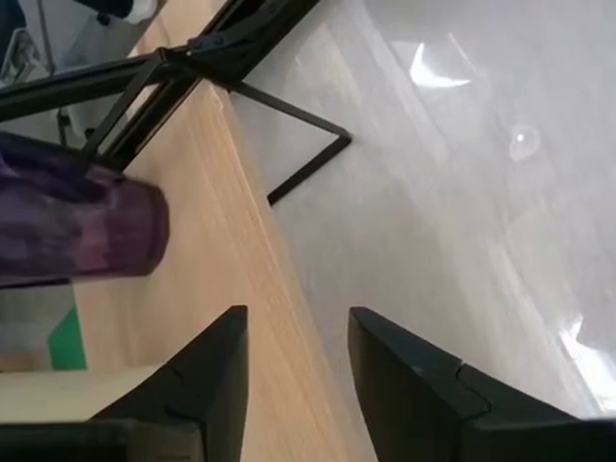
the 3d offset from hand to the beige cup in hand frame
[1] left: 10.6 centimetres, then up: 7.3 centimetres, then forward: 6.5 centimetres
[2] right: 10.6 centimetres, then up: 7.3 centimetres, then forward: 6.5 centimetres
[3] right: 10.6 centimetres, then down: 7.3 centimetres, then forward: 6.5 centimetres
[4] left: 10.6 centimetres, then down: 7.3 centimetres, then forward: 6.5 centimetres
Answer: [4] left: 10.6 centimetres, then down: 7.3 centimetres, then forward: 6.5 centimetres
